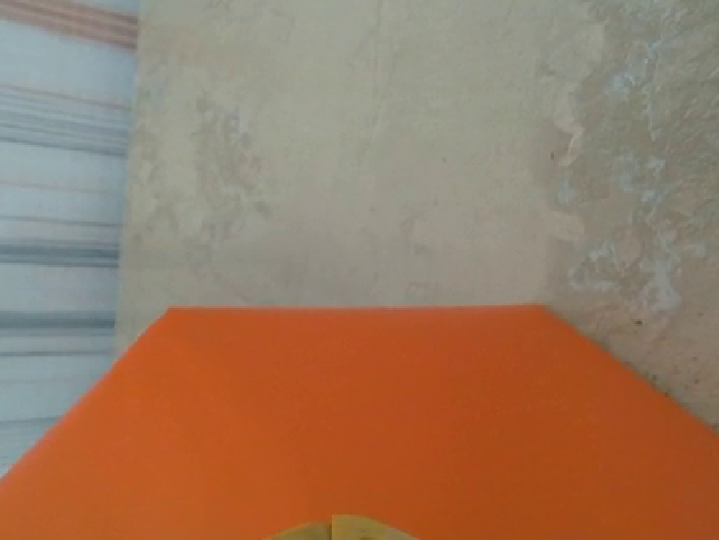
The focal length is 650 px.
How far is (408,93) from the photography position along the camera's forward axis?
1.028 ft

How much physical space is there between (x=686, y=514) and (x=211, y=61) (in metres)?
0.437

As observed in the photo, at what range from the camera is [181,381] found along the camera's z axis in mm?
141

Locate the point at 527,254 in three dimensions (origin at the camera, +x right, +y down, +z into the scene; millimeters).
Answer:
(65, -6, 256)

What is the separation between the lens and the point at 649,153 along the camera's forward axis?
22.0 cm

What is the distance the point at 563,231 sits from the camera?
0.244 metres

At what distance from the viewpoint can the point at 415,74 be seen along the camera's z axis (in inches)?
12.24

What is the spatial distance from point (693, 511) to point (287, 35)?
13.47 inches

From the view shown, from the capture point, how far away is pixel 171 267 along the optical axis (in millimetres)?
533

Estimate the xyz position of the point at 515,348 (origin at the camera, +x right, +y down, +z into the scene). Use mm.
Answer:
(49, 25, 203)

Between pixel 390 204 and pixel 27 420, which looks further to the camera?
pixel 27 420

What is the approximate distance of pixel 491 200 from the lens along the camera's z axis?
27.1 centimetres

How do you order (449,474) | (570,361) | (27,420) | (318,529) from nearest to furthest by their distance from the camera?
1. (318,529)
2. (449,474)
3. (570,361)
4. (27,420)

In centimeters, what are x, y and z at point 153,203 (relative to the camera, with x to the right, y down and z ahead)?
(-18.2, -5.9, 57.1)

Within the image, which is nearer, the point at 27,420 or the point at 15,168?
the point at 15,168

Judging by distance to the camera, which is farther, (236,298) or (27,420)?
(27,420)

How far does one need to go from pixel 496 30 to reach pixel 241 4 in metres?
0.238

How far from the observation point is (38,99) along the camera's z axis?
23.99 inches

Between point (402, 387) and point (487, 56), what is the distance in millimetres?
170

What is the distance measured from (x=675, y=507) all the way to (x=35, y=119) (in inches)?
24.75

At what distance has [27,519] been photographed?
123mm

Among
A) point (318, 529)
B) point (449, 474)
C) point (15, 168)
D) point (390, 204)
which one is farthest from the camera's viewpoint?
point (15, 168)

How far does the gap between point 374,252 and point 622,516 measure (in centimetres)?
20.2
